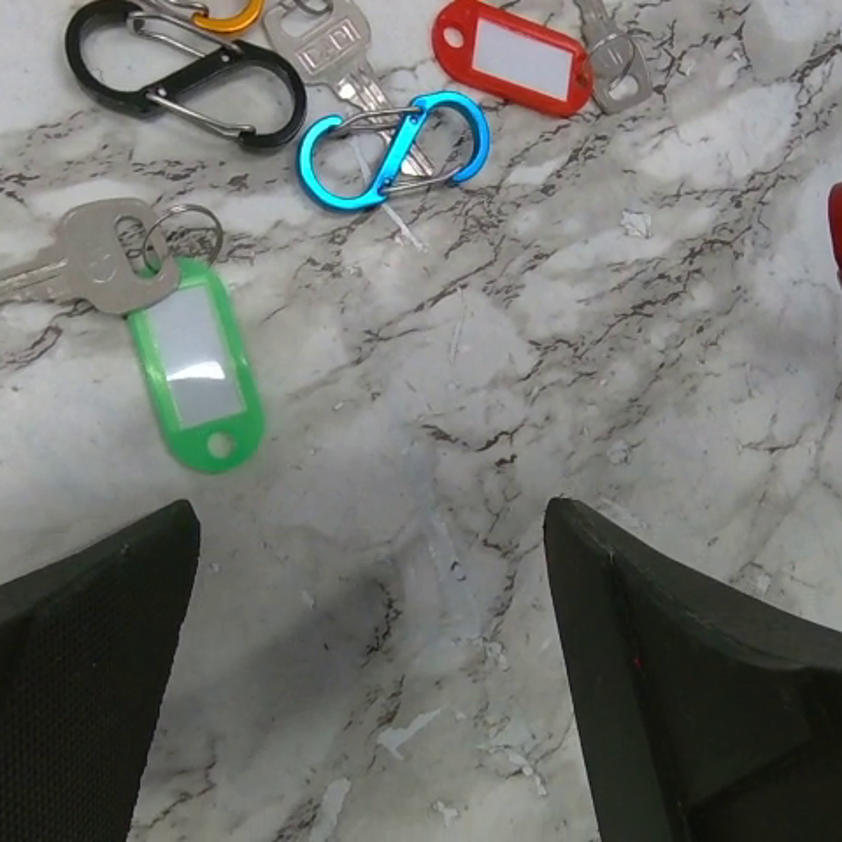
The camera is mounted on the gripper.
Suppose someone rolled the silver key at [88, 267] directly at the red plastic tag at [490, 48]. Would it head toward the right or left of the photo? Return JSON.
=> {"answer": "right"}
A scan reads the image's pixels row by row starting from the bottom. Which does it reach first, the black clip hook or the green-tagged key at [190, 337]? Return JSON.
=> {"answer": "the green-tagged key"}
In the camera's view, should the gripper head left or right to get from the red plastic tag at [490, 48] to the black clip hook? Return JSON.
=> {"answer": "left"}
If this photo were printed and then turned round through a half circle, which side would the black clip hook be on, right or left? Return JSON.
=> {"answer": "right"}
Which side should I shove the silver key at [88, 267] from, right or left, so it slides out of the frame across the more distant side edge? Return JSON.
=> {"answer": "left"}
